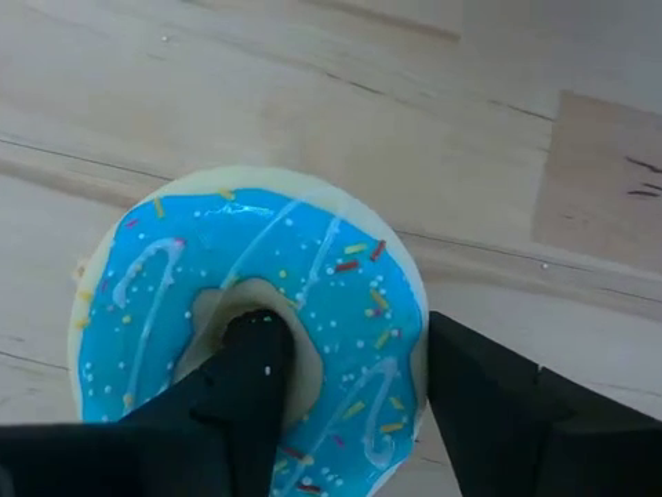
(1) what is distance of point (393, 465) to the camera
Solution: Around 9.1 cm.
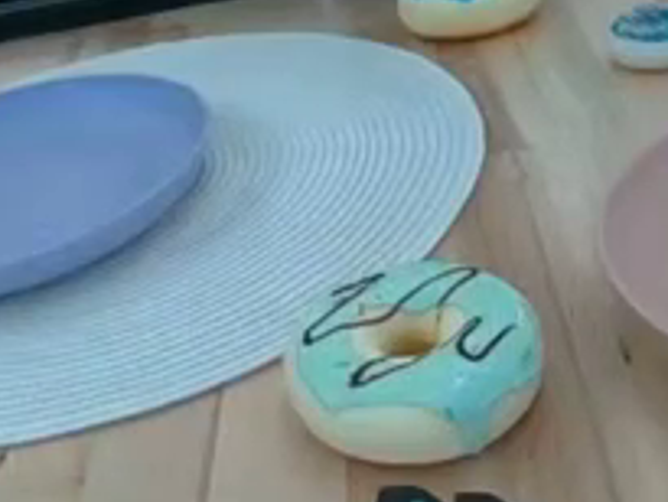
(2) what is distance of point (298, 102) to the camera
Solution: Around 55.9 cm.
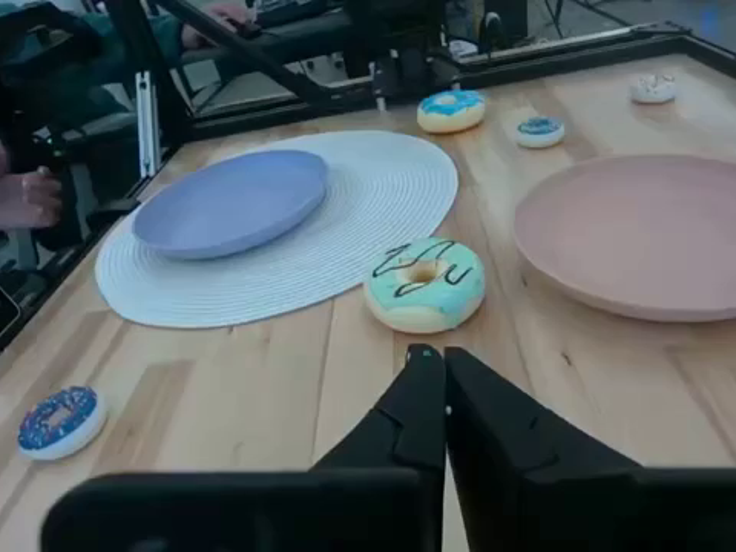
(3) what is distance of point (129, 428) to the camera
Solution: Around 30.7 cm.
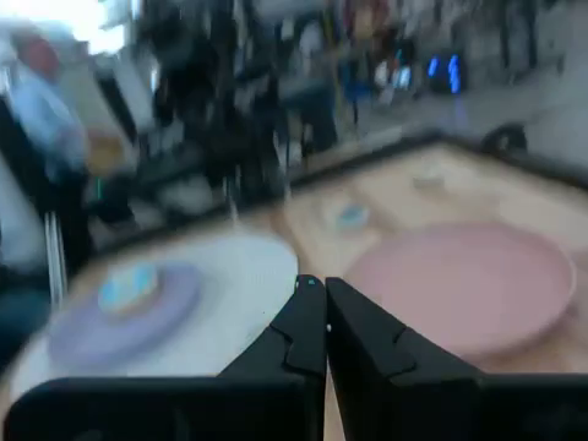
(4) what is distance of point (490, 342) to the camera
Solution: Around 28.1 cm.
